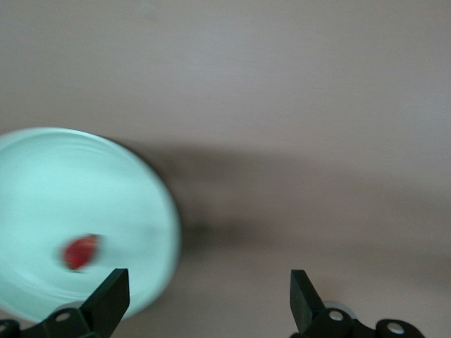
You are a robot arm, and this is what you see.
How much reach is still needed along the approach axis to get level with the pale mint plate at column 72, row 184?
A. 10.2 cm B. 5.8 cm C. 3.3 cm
A. 10.2 cm

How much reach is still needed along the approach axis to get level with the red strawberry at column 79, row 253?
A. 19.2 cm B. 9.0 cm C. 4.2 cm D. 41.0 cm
B. 9.0 cm

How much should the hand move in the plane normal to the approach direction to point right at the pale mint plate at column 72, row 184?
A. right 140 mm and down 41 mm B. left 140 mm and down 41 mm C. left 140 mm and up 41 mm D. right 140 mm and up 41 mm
C. left 140 mm and up 41 mm

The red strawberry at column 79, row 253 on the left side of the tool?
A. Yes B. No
A. Yes

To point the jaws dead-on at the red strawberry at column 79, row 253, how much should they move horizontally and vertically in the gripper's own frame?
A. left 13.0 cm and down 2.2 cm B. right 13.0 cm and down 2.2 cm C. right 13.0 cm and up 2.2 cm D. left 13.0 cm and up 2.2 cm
A. left 13.0 cm and down 2.2 cm

